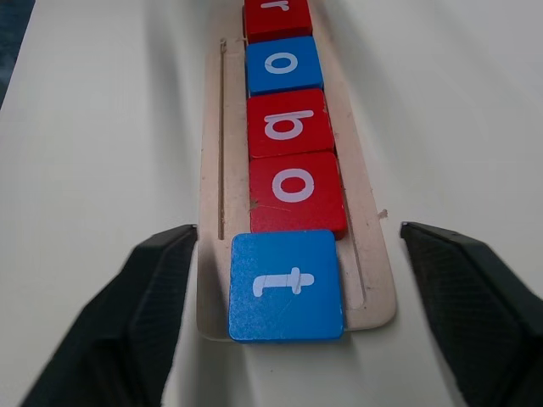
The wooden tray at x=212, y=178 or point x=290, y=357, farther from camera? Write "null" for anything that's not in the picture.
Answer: The wooden tray at x=212, y=178 is the farther one.
